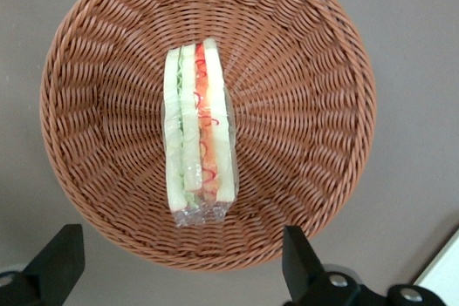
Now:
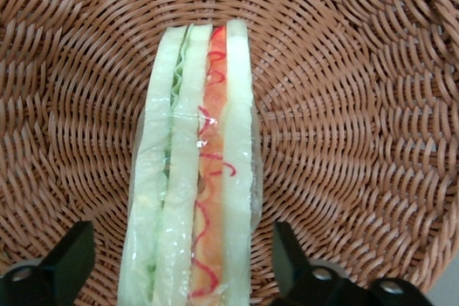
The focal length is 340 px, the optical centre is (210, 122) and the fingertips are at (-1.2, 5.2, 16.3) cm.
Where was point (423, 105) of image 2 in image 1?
[333, 69]
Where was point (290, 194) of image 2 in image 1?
[265, 143]
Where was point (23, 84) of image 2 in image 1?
[85, 100]
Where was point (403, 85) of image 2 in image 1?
[320, 59]
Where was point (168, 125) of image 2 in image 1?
[178, 104]
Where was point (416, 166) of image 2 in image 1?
[338, 108]
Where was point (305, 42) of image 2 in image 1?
[255, 43]
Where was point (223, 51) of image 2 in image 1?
[203, 58]
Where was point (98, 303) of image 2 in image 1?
[153, 234]
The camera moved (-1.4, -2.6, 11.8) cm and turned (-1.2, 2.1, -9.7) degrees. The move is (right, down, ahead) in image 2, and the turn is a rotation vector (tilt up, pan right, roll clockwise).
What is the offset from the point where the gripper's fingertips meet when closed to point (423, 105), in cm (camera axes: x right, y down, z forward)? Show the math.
Same point in image 1: (333, 69)
Lens distortion: small
Corrected for the turn = (333, 69) rotated by (1.2, -2.1, 9.7) degrees = (327, 83)
Shift in x = 327 - 423 = -96 px
Pixels from centre = 327 - 210 = 117 px
Depth = (focal length * move right - pixels from centre * move ahead) / shift = (340 * (-1.4) - 117 * 11.8) / (-96) = (-476 - 1380.6) / (-96) = -1856.6 / (-96) = 19.3 cm
Right of the camera ~ 12.2 cm
Down from the camera ~ -0.9 cm
From the fingertips = (right, down, depth) - fingertips = (12.2, -0.9, 19.3) - (-1.2, 5.2, 16.3) = (13.4, -6.1, 3.0) cm
Between the fingers? no
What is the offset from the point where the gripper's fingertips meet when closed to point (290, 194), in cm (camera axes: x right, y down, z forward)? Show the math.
Same point in image 1: (265, 143)
Lens distortion: small
Corrected for the turn = (265, 143) rotated by (1.2, -2.1, 9.7) degrees = (249, 144)
Shift in y = 144 - 194 = -50 px
Pixels from centre = 144 - 122 = 22 px
Depth = (focal length * move down - pixels from centre * move ahead) / shift = (340 * (-2.6) - 22 * 11.8) / (-50) = (-884 - 259.6) / (-50) = -1143.6 / (-50) = 22.9 cm
Right of the camera = (x - centre x) * depth / focal length = (290 - 210) * 22.9 / 340 = 5.4 cm
Down from the camera = (y - centre y) * depth / focal length = (194 - 122) * 22.9 / 340 = 4.8 cm
From the fingertips = (right, down, depth) - fingertips = (5.4, 4.8, 22.9) - (-1.2, 5.2, 16.3) = (6.6, -0.4, 6.6) cm
Between the fingers? no
